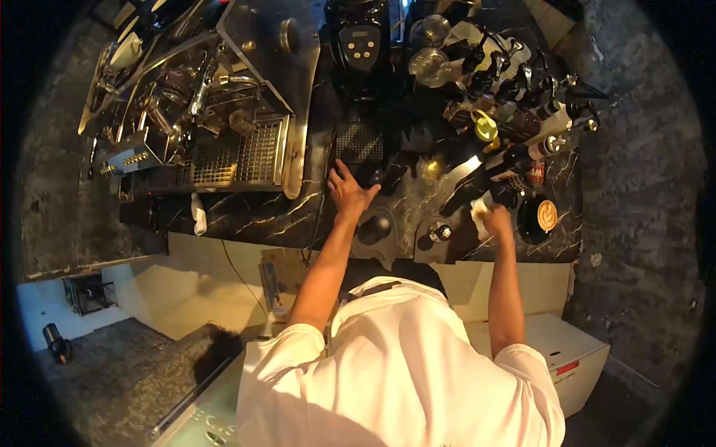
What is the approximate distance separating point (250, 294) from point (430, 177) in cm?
162.3

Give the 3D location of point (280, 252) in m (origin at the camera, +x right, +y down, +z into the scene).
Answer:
(-0.593, 0.178, 1.564)

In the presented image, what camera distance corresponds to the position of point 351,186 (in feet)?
1.823

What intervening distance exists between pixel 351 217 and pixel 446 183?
0.312m

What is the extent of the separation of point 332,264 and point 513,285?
15.44 inches

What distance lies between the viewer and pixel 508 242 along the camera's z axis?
43.9cm

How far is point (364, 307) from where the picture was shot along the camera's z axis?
46.9cm

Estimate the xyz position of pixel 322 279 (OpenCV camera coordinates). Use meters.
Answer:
(-0.084, 0.104, 0.447)

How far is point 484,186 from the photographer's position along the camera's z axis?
631mm

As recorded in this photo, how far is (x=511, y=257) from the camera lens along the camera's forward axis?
0.427 m

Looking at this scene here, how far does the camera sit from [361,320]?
420 millimetres

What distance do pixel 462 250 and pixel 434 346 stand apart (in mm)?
436

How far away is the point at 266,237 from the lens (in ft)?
2.183

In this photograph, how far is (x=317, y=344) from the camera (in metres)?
0.344

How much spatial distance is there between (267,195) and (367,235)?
32.9 cm

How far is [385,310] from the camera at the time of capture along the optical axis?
430 millimetres

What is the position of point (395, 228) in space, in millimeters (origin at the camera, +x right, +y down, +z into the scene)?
(87, 3, 639)

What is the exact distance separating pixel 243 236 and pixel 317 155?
35.2cm
